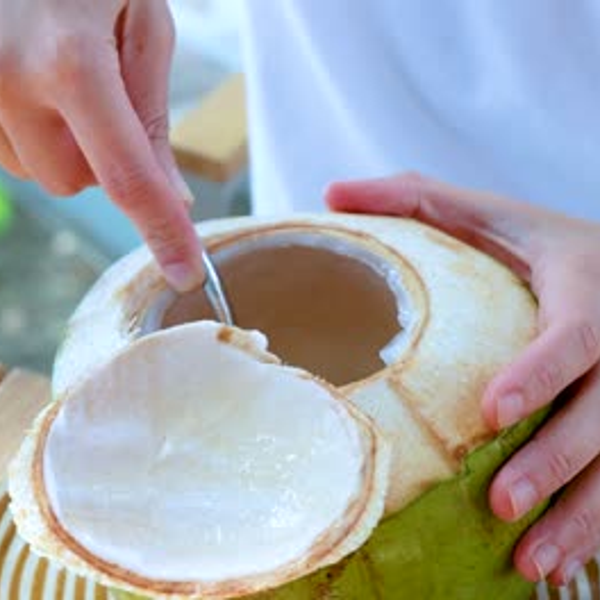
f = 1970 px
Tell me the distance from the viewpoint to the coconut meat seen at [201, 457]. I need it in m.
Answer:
~0.582 m
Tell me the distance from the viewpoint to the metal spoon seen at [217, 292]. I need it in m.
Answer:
~0.661 m
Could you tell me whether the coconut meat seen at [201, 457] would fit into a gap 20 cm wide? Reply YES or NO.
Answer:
YES
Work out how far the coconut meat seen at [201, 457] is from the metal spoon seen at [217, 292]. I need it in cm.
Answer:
~9.3 cm
